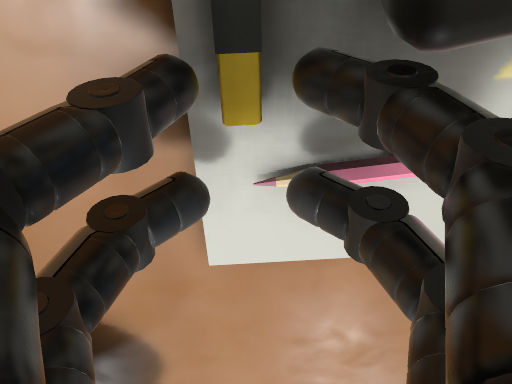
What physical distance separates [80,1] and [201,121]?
0.05 metres

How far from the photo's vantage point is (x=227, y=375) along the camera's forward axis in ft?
0.92

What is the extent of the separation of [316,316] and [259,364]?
0.06m

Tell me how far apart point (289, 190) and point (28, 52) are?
0.296 feet

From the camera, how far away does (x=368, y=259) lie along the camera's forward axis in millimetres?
121

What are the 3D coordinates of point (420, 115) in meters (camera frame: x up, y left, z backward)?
(0.015, -0.032, -0.092)

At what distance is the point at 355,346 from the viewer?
0.875 feet

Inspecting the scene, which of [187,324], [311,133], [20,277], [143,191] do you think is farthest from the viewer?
[187,324]

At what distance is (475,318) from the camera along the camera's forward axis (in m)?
0.05

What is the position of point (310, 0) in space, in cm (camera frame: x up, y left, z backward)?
(5.3, -1.5, -13.0)

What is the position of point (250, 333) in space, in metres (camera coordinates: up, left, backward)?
(-0.076, 0.003, -0.252)

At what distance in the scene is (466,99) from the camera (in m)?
0.09

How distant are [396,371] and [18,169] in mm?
268

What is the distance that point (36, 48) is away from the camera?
0.471 ft

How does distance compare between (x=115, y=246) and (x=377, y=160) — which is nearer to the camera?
(x=115, y=246)

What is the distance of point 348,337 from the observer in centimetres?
26.0

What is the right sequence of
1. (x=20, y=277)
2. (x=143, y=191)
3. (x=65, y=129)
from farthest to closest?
(x=143, y=191)
(x=65, y=129)
(x=20, y=277)

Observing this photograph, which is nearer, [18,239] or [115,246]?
[18,239]

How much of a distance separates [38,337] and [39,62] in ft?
0.37

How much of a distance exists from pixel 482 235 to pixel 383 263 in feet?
0.17

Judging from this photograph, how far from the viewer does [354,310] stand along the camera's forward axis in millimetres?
243

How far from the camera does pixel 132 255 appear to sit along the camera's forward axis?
121mm

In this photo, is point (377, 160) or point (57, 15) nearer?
point (57, 15)
